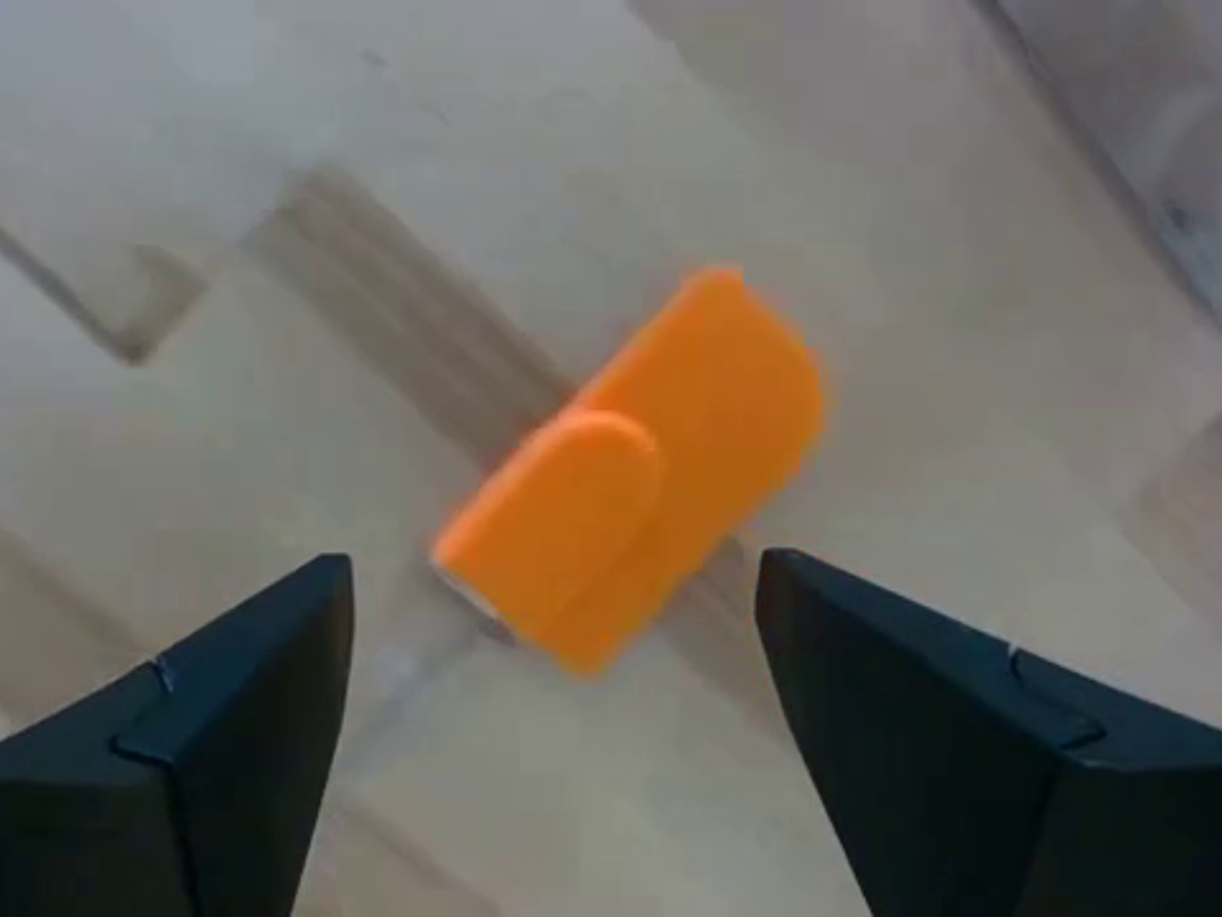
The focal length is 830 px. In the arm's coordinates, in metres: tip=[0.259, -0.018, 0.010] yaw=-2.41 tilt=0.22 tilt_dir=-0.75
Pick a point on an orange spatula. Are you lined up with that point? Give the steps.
Orange spatula: pixel (632, 480)
Where the gripper would land: (566, 562)
Offset right in the image ≈ 0.009 m
Offset up in the image ≈ 0.012 m
Image right, in the arm's axes = (cos(yaw), sin(yaw)) = (cos(-2.41), sin(-2.41)) = (-0.744, -0.668)
Image up, in the arm's axes = (-sin(yaw), cos(yaw)) = (0.668, -0.744)
Move = offset right × image right + offset up × image up = 0.009 × (-0.744, -0.668) + 0.012 × (0.668, -0.744) = (0.001, -0.015) m
New position = tip + move = (0.259, -0.018) + (0.001, -0.015) = (0.260, -0.033) m
Length of the move = √(0.001² + (-0.015)²) = 0.015 m
Lined up (within 0.02 m)? 0.015 < 0.02, so yes
